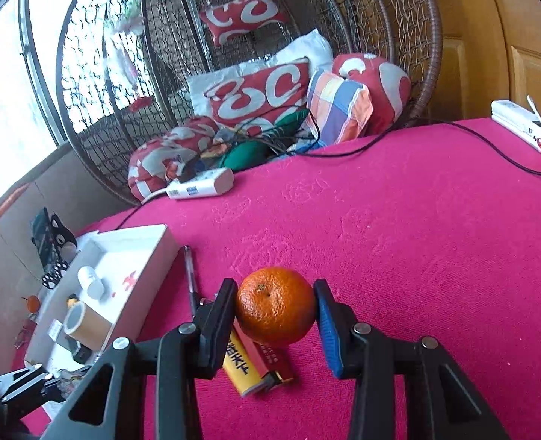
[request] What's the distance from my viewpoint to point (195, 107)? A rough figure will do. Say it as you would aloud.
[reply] seventy-seven centimetres
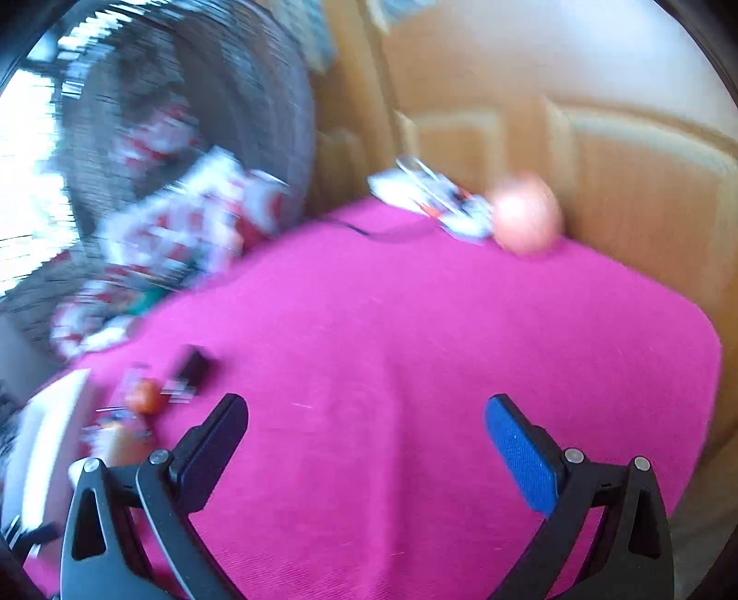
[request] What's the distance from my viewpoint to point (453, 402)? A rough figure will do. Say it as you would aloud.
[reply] seventeen centimetres
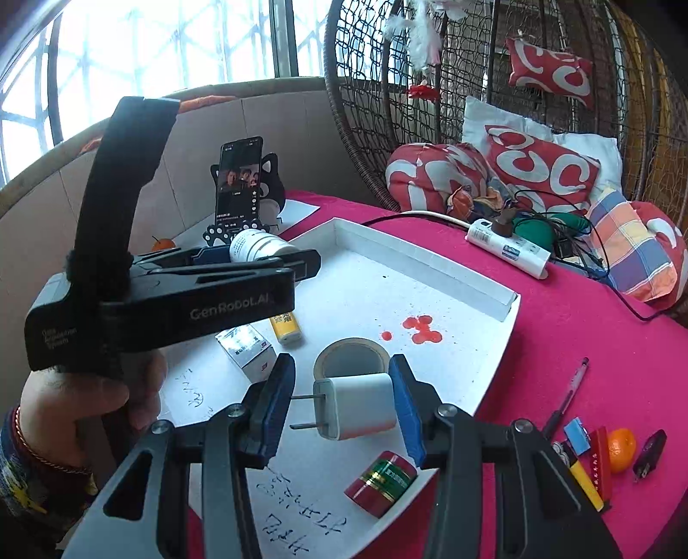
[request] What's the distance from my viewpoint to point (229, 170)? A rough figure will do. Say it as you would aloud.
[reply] thirty-five centimetres
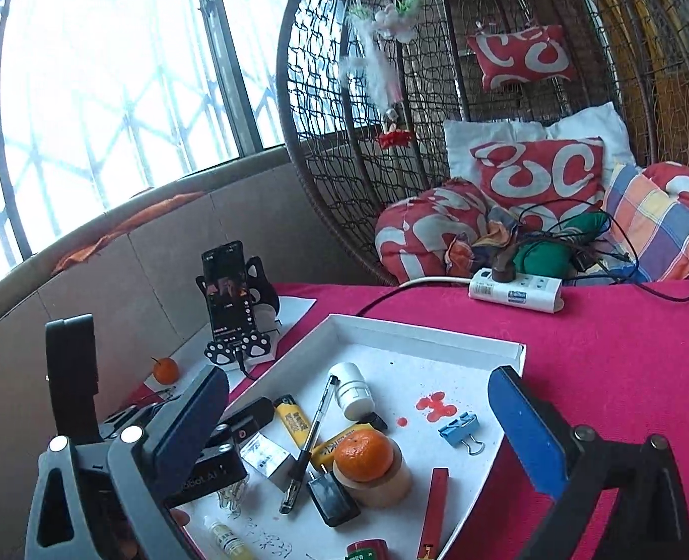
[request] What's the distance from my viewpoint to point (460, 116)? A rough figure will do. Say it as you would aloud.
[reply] eighty-two centimetres
